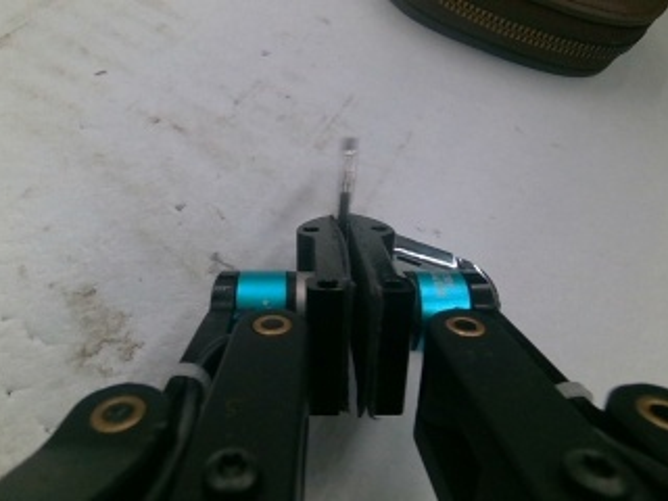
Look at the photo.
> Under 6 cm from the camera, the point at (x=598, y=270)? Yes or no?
no
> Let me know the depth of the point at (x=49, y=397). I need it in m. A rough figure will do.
around 0.09 m
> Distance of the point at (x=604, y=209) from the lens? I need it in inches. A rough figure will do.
around 6 in
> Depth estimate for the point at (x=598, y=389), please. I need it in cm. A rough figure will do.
around 12 cm
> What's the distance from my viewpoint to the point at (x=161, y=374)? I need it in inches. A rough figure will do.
around 4 in
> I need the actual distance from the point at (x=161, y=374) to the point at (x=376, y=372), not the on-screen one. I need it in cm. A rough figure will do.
around 5 cm
